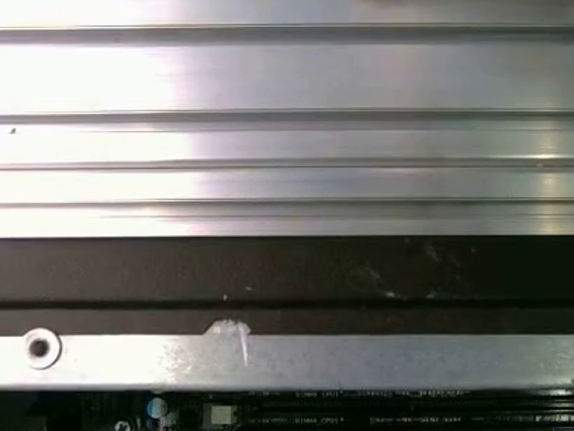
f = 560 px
<question>Estimate the true distance between the point at column 393, row 72 and the point at column 431, row 69. In millimeters, please.</question>
<answer>17</answer>
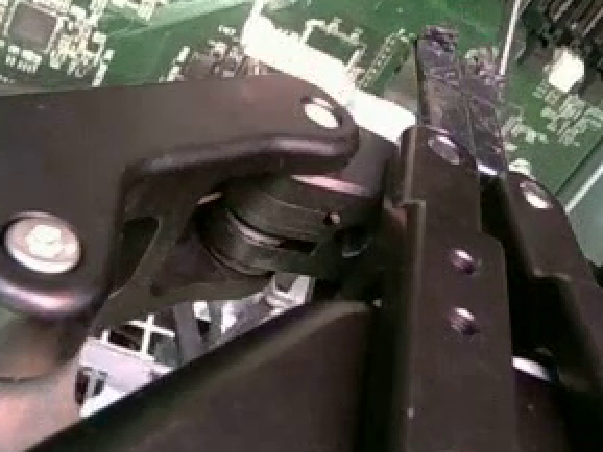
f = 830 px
<question>Estimate the true distance between the point at column 579, row 405 and the point at column 409, row 340. In millimeters, please.</question>
<answer>22</answer>
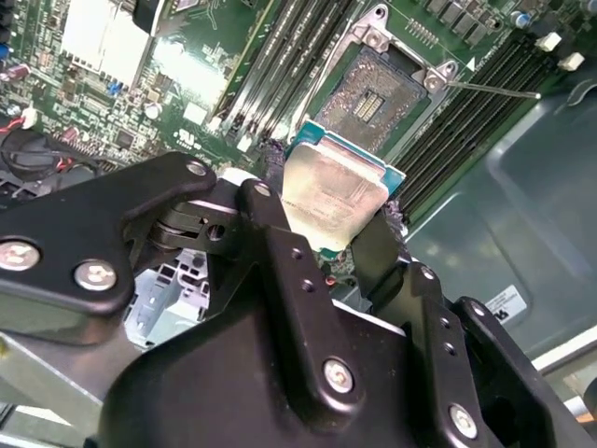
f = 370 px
<question>Estimate the true distance between the point at column 196, row 182 and the point at column 76, row 95. In millimeters, please.</question>
<answer>206</answer>
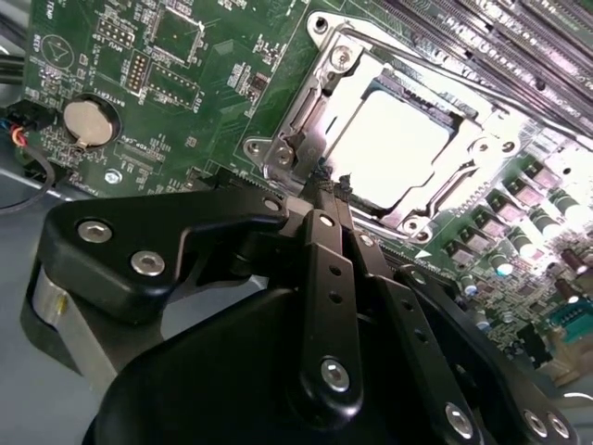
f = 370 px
<question>Estimate the true distance between the point at column 48, row 191 and the point at column 423, row 235. In millimeters, please.</question>
<answer>182</answer>
